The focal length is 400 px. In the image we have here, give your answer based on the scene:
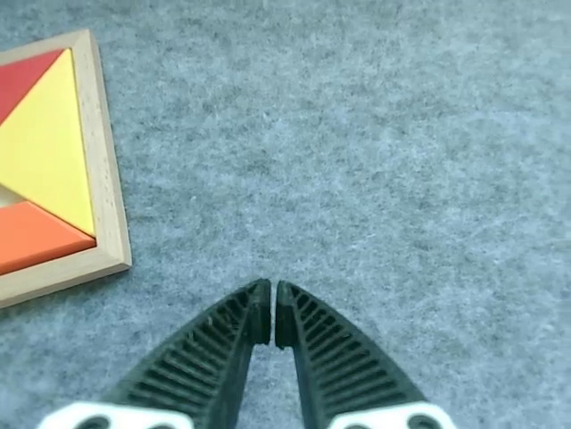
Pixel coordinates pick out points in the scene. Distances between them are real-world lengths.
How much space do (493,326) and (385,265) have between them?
4.3 cm

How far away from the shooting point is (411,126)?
0.175 m

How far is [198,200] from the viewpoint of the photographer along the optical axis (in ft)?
0.557

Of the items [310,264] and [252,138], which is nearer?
[310,264]

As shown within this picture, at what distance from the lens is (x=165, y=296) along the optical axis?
0.158m

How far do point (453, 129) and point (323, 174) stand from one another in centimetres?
5.9

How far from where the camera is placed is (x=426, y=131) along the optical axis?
0.174 meters

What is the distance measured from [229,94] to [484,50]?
4.68 inches

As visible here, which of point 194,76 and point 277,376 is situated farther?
point 194,76

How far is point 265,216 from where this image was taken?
165 mm

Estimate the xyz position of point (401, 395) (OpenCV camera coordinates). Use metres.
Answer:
(0.021, 0.037, 0.082)

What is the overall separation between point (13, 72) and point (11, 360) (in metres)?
0.128

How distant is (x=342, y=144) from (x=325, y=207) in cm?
3.0

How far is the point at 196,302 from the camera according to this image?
0.511 feet

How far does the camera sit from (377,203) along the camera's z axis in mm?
164

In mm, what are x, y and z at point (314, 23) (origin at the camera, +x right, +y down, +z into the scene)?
(9, -93, 197)

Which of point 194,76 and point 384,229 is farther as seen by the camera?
point 194,76

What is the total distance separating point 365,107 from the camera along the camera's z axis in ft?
0.590

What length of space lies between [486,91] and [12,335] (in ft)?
0.724

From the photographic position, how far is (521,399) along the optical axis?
137 mm

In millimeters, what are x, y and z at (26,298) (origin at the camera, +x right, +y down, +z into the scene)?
(-104, 32, 155)
